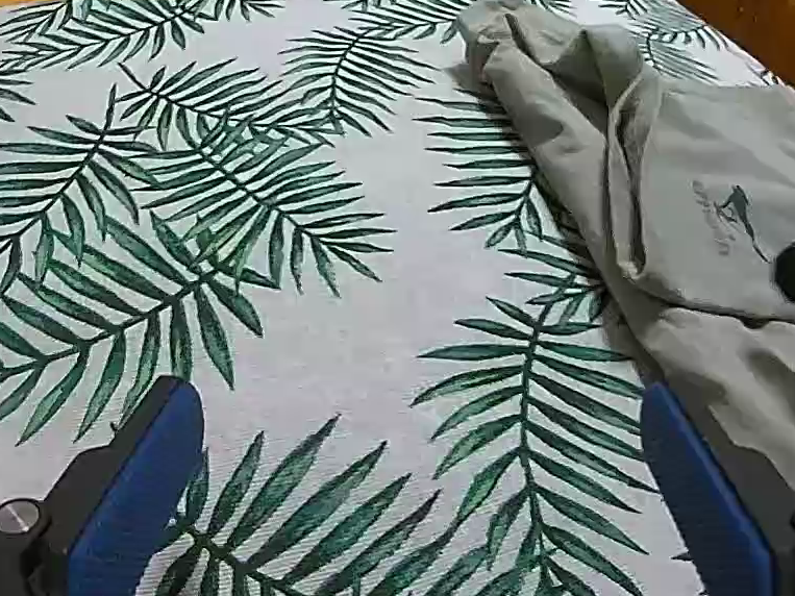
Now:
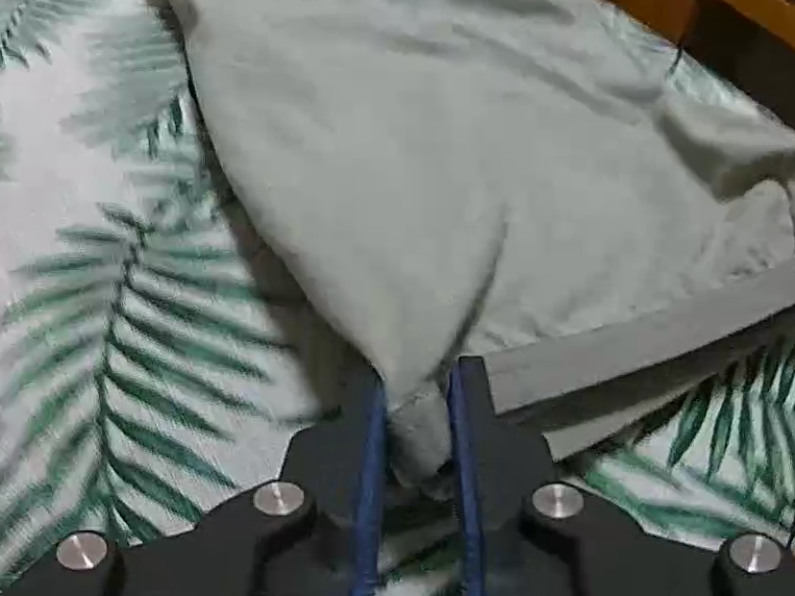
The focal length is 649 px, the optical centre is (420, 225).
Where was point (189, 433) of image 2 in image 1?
[603, 506]
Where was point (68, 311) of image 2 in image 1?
[484, 396]
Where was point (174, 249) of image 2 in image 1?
[565, 346]
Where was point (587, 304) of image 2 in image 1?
out of view
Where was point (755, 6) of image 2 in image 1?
out of view
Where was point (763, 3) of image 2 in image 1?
out of view
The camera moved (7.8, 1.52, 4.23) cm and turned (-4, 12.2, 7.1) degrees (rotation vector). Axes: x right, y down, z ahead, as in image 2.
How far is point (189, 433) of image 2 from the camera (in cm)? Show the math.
Match in image 1: (603, 506)
Lens distortion: too large to triangulate
Depth by eye ≈ 13.9 cm
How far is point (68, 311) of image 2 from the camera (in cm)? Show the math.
Match in image 1: (484, 396)
Lens distortion: too large to triangulate
Depth by eye ≈ 15.6 cm
